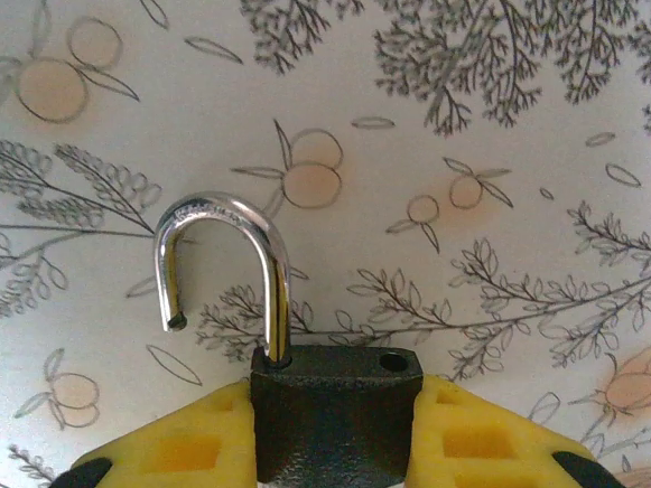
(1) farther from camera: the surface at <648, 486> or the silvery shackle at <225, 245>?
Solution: the surface at <648, 486>
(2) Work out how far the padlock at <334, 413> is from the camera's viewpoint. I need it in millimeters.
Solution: approx. 79 mm
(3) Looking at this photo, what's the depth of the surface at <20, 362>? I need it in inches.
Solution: approx. 3.5 in
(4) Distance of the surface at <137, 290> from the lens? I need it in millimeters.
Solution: approx. 86 mm
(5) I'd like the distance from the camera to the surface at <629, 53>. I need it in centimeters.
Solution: approx. 8.1 cm
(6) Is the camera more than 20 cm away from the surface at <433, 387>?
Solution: no
